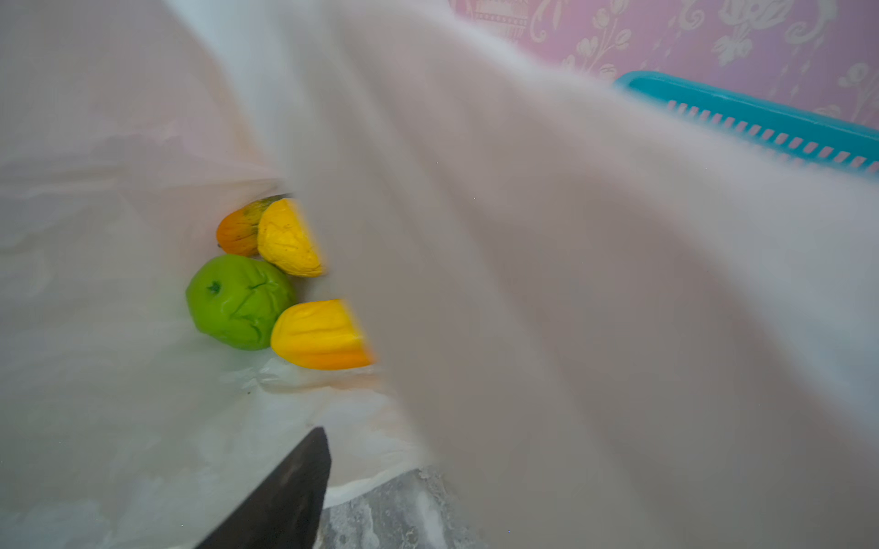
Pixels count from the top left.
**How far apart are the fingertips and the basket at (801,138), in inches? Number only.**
16.0

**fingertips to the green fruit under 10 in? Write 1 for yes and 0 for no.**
1

